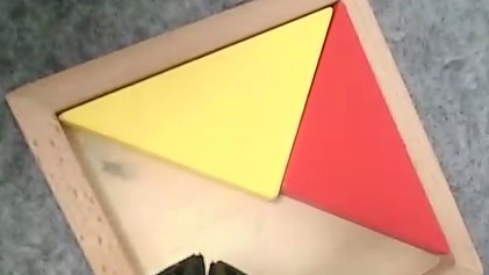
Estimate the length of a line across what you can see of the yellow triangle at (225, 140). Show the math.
Real size ≈ 4.3 cm
Opposite edges: (194, 61), (245, 189)
Size in pixels = √((245 − 194)² + (189 − 61)²) = 138 px
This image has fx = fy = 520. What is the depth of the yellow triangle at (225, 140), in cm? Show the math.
Depth = focal length × real size ÷ size in pixels = 520 × 4.3 ÷ 138 = 16.2 cm
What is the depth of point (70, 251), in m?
0.155
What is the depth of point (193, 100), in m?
0.159
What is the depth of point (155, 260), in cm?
16.0
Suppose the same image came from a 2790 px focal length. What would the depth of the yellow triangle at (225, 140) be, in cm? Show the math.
Depth = focal length × real size ÷ size in pixels = 2790 × 4.3 ÷ 138 = 86.9 cm
